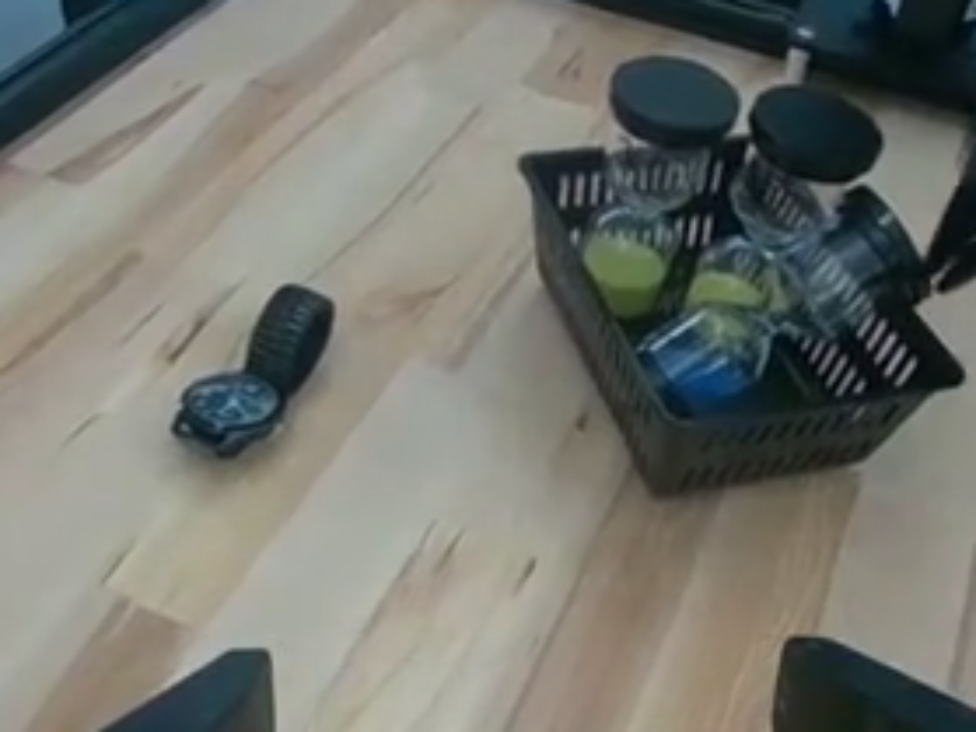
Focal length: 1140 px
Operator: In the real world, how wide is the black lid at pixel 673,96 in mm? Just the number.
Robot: 44
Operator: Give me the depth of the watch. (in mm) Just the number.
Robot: 399
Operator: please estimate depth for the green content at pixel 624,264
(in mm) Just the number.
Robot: 437
